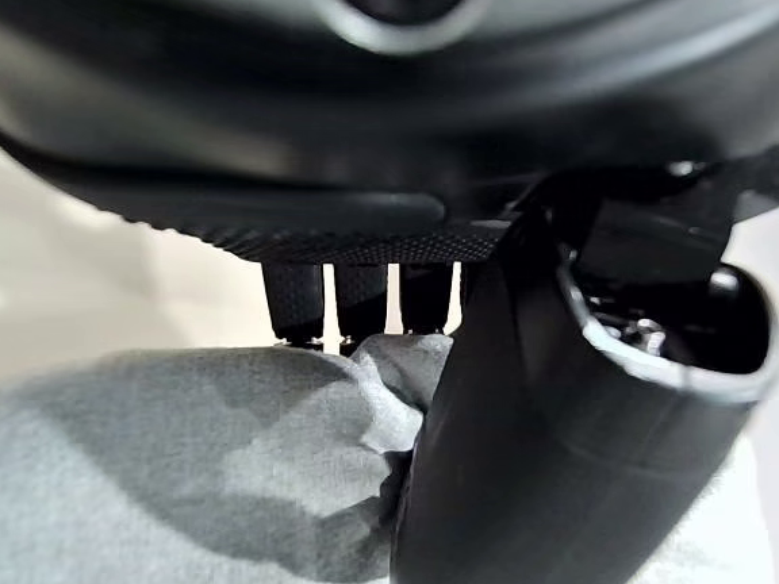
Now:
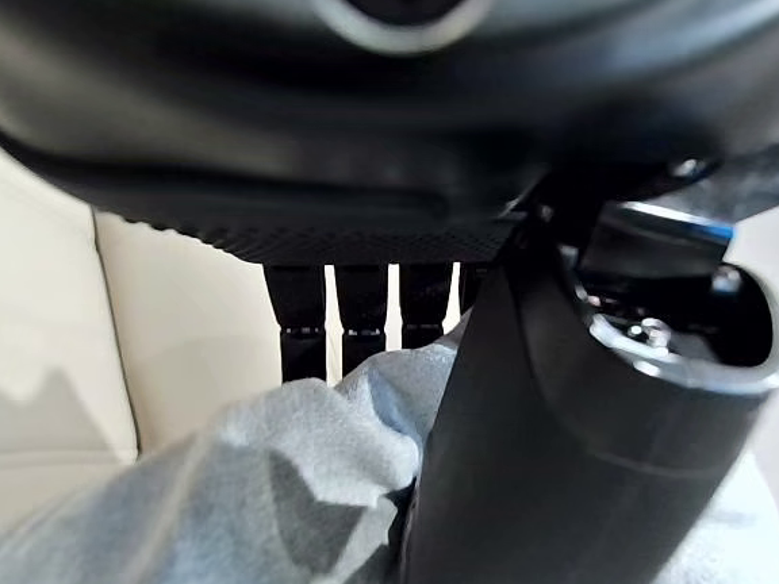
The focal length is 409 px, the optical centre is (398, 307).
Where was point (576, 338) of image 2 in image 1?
on the gripper
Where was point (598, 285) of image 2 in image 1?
on the gripper
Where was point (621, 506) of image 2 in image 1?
on the gripper
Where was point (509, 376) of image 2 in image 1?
on the gripper
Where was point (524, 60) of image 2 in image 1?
on the gripper
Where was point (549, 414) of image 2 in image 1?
on the gripper
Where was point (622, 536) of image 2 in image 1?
on the gripper
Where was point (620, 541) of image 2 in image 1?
on the gripper
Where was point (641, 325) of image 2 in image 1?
on the gripper
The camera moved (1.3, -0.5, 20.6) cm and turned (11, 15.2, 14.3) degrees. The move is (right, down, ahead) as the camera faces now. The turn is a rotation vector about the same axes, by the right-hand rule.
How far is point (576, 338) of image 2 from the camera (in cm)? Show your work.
Same point in image 1: it moves with the camera, so can't triangulate
Depth by eye ≈ 5.8 cm
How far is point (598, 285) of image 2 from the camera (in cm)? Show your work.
Same point in image 1: it moves with the camera, so can't triangulate
Depth by eye ≈ 6.4 cm
